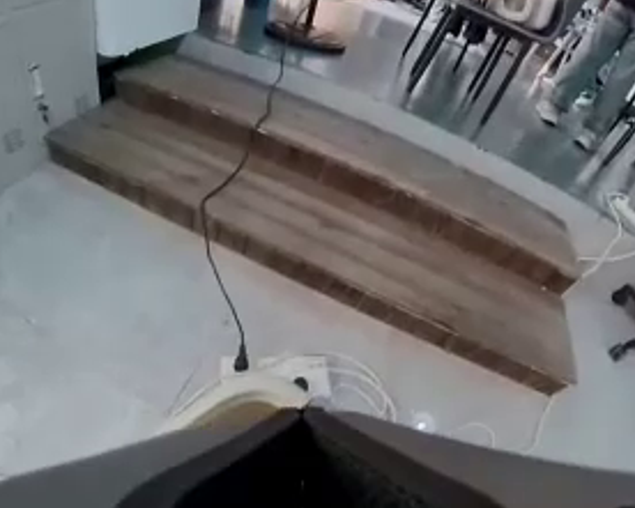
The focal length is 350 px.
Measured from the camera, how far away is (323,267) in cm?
89.1

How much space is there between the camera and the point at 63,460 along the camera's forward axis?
520mm

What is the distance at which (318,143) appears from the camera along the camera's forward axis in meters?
1.093

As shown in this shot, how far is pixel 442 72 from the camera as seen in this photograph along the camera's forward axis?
184.0 centimetres

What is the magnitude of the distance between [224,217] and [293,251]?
0.211 m

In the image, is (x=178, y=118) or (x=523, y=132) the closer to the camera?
(x=178, y=118)

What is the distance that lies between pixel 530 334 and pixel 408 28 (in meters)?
2.804

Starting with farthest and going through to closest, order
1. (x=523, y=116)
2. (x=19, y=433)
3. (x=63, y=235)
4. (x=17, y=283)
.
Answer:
(x=523, y=116) → (x=63, y=235) → (x=17, y=283) → (x=19, y=433)

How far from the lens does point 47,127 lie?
3.008 feet

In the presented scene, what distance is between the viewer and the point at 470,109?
4.971ft

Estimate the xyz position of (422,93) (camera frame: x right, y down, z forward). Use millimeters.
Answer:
(479, -722, 1451)

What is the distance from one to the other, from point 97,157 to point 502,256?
1.331m

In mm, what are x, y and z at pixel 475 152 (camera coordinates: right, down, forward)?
(604, -381, 1239)

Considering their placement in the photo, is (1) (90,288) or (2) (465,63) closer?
(1) (90,288)

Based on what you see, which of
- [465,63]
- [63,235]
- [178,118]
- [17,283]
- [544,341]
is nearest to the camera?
[17,283]

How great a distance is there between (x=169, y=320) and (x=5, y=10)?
940mm

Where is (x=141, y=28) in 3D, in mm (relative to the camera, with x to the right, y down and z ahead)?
(-626, -814, 1018)

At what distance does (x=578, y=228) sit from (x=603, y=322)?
424 millimetres

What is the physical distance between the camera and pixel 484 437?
80.7 cm

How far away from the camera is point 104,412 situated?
60.6 centimetres

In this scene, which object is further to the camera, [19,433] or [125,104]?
[125,104]

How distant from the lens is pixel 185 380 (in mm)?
706

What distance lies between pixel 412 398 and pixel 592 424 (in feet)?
2.231
